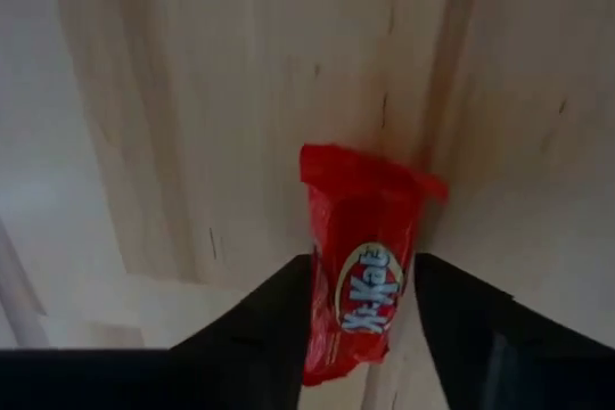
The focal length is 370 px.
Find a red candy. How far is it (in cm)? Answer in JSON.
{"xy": [369, 193], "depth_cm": 8.8}
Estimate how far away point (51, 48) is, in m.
0.10
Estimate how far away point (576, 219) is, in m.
0.10
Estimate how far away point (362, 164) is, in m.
0.09
